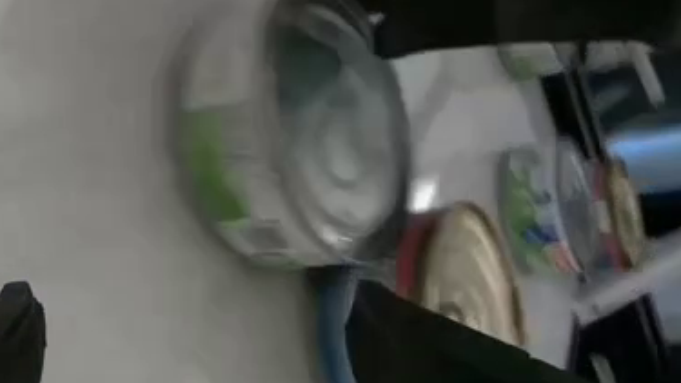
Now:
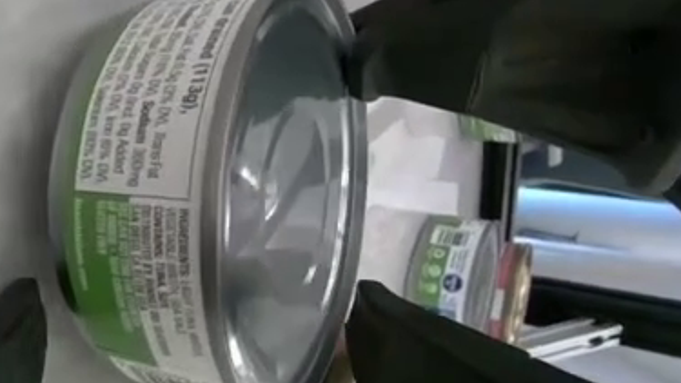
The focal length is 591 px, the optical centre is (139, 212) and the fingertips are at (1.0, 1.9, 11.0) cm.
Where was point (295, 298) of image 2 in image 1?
[368, 184]
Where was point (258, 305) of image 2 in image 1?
[334, 198]
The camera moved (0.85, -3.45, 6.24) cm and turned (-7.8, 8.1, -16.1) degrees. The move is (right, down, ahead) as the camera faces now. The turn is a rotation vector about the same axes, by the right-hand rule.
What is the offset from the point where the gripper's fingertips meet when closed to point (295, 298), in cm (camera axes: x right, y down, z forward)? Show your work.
In image 1: (368, 184)
Lens distortion: small
Without the rotation = (368, 184) rotated by (7.8, -8.1, 16.1) degrees = (289, 158)
Shift in y = 158 - 298 = -140 px
Pixels from centre = 158 - 212 = -54 px
Depth = (focal length * move down - pixels from centre * move ahead) / shift = (591 * (-3.45) - (-54) * 6.24) / (-140) = (-2038.95 - (-336.96)) / (-140) = -1701.99 / (-140) = 12.2 cm
Right of the camera = (x - centre x) * depth / focal length = (295 - 139) * 12.2 / 591 = 3.2 cm
Down from the camera = (y - centre y) * depth / focal length = (298 - 212) * 12.2 / 591 = 1.8 cm
Offset = (right, down, depth) - fingertips = (3.2, 1.8, 12.2) - (1.0, 1.9, 11.0) = (2.2, -0.1, 1.2) cm
Would the fingertips close on that exact spot? maybe
